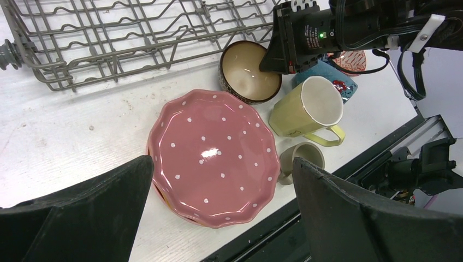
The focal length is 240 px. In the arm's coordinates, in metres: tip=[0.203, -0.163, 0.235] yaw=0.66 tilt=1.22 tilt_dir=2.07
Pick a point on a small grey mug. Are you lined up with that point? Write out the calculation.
Small grey mug: at (311, 152)
Going straight down, the gripper lands at: (174, 183)
Gap right in the image ≈ 0.236 m
Gap up in the image ≈ 0.066 m
Image right, in the arm's axes = (cos(yaw), sin(yaw)) = (cos(0.66), sin(0.66)) = (0.790, 0.613)
Image up, in the arm's axes = (-sin(yaw), cos(yaw)) = (-0.613, 0.790)
Move = gap right · image right + gap up · image up = 0.236 · (0.790, 0.613) + 0.066 · (-0.613, 0.790) = (0.146, 0.197) m
New position = tip + move = (0.203, -0.163) + (0.146, 0.197) = (0.349, 0.034) m
Distance to move = √(0.146² + 0.197²) = 0.245 m
Lined up (within 0.02 m)? 0.245 ≥ 0.02, so no
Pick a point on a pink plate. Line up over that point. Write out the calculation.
Pink plate: at (213, 155)
Going straight down, the gripper lands at: (174, 183)
Gap right in the image ≈ 0.053 m
Gap up in the image ≈ 0.042 m
Image right, in the arm's axes = (cos(yaw), sin(yaw)) = (cos(0.66), sin(0.66)) = (0.790, 0.613)
Image up, in the arm's axes = (-sin(yaw), cos(yaw)) = (-0.613, 0.790)
Move = gap right · image right + gap up · image up = 0.053 · (0.790, 0.613) + 0.042 · (-0.613, 0.790) = (0.016, 0.066) m
New position = tip + move = (0.203, -0.163) + (0.016, 0.066) = (0.219, -0.097) m
Distance to move = √(0.016² + 0.066²) = 0.068 m
Lined up before the move (within 0.02 m)? 0.068 ≥ 0.02, so no
